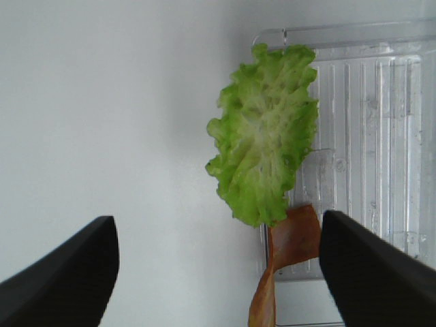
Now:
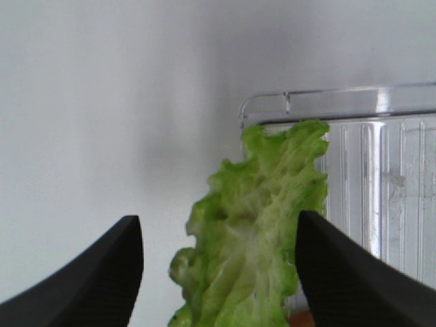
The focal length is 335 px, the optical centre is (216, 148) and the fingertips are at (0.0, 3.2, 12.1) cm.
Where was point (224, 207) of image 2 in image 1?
[240, 98]
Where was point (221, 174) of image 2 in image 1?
[238, 74]
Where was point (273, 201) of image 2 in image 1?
[274, 108]
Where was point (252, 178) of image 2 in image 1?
[259, 84]
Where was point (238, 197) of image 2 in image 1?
[249, 96]
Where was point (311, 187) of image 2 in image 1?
[305, 108]
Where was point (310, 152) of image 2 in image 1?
[302, 76]
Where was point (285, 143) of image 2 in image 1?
[282, 61]
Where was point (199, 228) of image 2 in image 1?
[224, 105]
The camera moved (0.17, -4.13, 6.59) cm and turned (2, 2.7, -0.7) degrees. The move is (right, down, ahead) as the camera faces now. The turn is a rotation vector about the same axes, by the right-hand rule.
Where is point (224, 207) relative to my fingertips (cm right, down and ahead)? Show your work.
In image 1: (240, 98)
Lens distortion: small
Without the rotation = (240, 98) rotated by (-2, -2.7, 0.7) degrees = (225, 110)
Disparity in y = 110 - 207 = -97 px
Pixels from centre = 110 - 148 = -38 px
Depth = (focal length * move down - pixels from centre * move ahead) / disparity = (335 * (-4.13) - (-38) * 6.59) / (-97) = (-1383.55 - (-250.42)) / (-97) = -1133.13 / (-97) = 11.7 cm
Right of the camera = (x - centre x) * depth / focal length = (224 - 216) * 11.7 / 335 = 0.3 cm
Down from the camera = (y - centre y) * depth / focal length = (207 - 148) * 11.7 / 335 = 2.1 cm
From the fingertips = (right, down, depth) - fingertips = (0.3, 2.1, 11.7) - (0.0, 3.2, 12.1) = (0.3, -1.1, -0.4) cm
Would closing now pinch that exact spot? maybe
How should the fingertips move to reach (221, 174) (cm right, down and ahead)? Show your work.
In image 1: (238, 74)
Lens distortion: small
Without the rotation = (238, 74) rotated by (-2, -2.7, 0.7) degrees = (223, 86)
Disparity in y = 86 - 174 = -88 px
Pixels from centre = 86 - 148 = -62 px
Depth = (focal length * move down - pixels from centre * move ahead) / disparity = (335 * (-4.13) - (-62) * 6.59) / (-88) = (-1383.55 - (-408.58)) / (-88) = -974.97 / (-88) = 11.1 cm
Right of the camera = (x - centre x) * depth / focal length = (221 - 216) * 11.1 / 335 = 0.2 cm
Down from the camera = (y - centre y) * depth / focal length = (174 - 148) * 11.1 / 335 = 0.9 cm
From the fingertips = (right, down, depth) - fingertips = (0.2, 0.9, 11.1) - (0.0, 3.2, 12.1) = (0.2, -2.3, -1.0) cm
Would closing now pinch that exact spot? no
